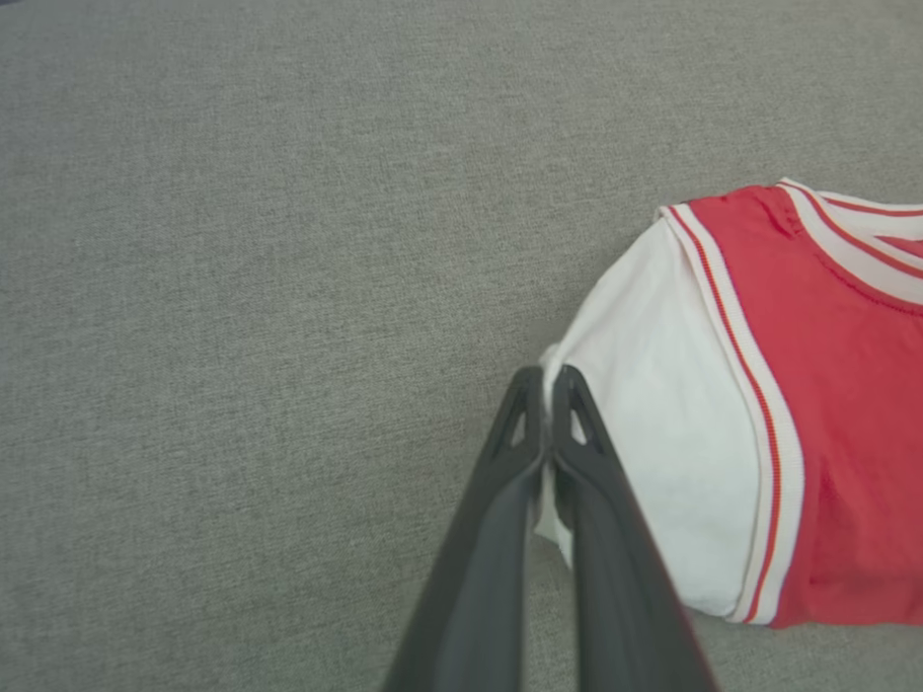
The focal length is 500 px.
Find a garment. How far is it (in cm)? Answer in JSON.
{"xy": [900, 366], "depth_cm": 20.0}
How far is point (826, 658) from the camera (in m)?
0.186
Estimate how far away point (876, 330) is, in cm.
20.5
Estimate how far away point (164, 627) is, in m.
0.155
